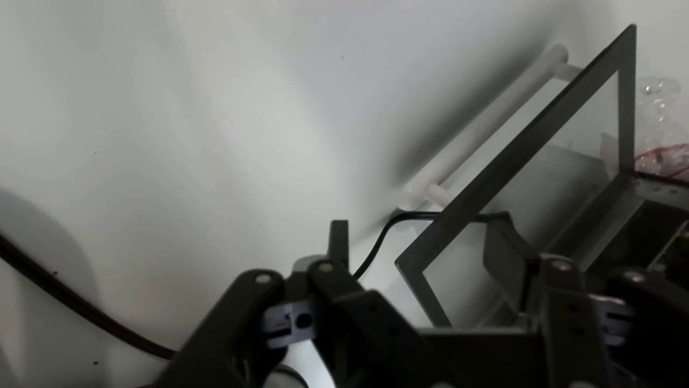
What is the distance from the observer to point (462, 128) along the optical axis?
1.054 ft

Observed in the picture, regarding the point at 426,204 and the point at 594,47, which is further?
the point at 594,47

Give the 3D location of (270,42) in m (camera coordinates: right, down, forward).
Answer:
(-0.047, -0.093, 0.241)

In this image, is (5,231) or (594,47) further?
(594,47)

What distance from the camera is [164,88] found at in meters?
0.221

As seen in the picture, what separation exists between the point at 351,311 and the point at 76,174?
0.192 meters

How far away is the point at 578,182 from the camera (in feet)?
1.311

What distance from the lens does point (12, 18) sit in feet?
0.612

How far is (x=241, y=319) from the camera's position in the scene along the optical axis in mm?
97

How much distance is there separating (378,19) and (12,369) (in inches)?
11.99

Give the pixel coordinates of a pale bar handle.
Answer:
(484, 129)

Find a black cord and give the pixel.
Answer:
[377, 244]

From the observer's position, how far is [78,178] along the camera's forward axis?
21.3cm

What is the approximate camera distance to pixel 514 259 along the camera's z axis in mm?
140

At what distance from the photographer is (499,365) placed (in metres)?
0.086

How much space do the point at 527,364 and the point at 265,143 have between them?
0.203m

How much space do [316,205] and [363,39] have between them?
11.8 centimetres

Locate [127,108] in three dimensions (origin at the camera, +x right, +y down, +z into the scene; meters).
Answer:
(-0.119, -0.048, 0.216)

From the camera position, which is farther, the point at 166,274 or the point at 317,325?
the point at 166,274
